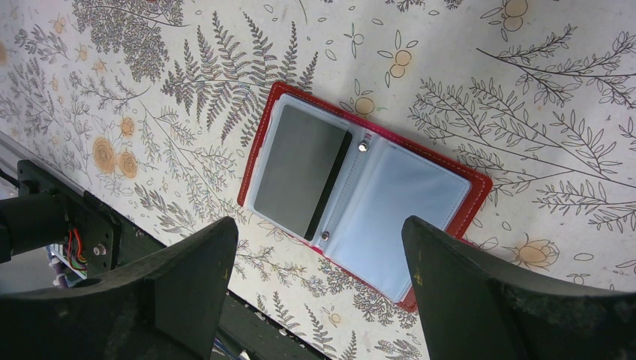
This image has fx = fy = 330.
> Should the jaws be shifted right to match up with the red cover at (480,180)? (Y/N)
Y
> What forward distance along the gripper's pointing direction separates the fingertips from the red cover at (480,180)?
3.8 cm
